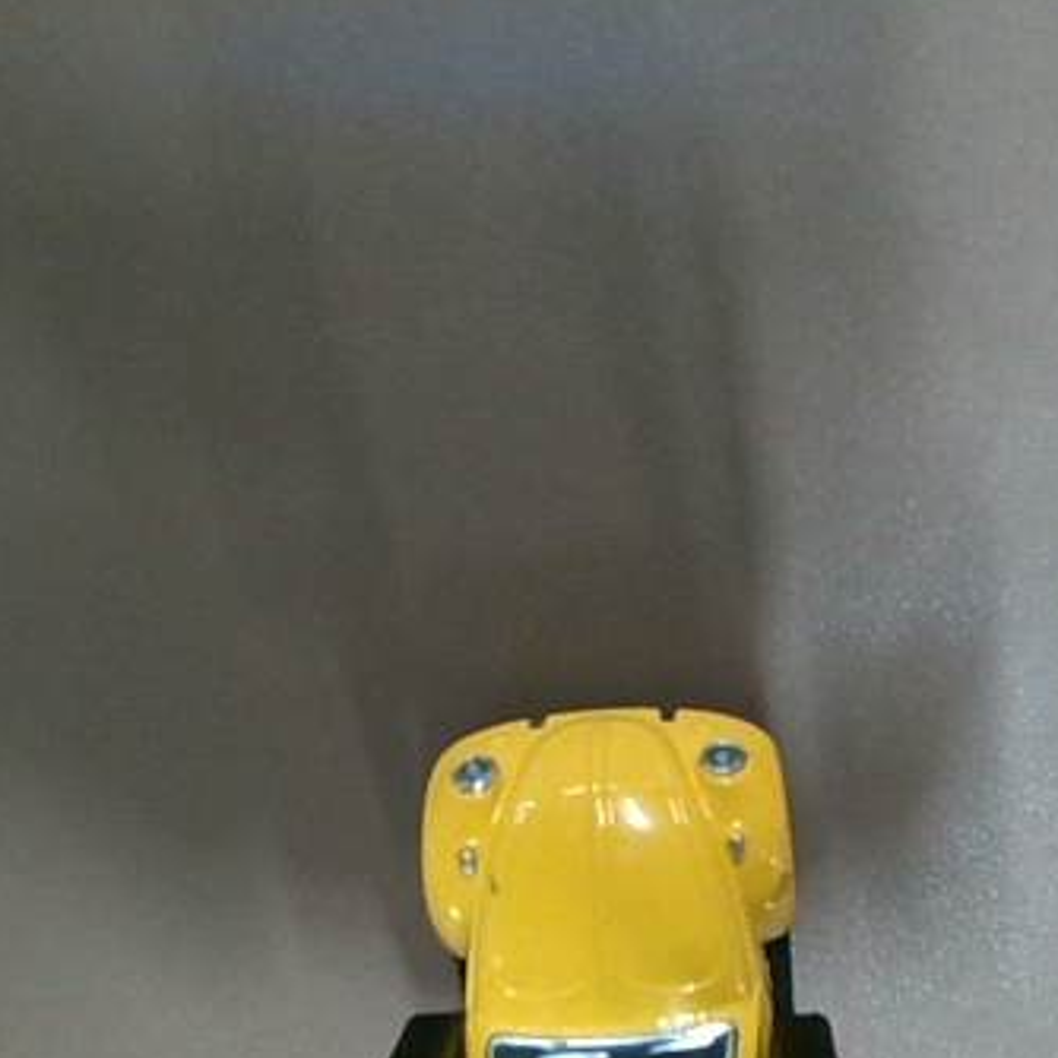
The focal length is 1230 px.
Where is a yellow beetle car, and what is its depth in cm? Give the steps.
Pixel: (606, 850)
Endpoints: (470, 1045), (768, 1045)
Apparent size = 768 − 470 = 298 px
True size ≈ 3.3 cm
Depth = focal length × true size / apparent size = 1230 × 3.3 / 298 = 13.6 cm
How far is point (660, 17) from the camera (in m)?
0.152
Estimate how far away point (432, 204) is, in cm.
15.7
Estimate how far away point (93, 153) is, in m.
0.156
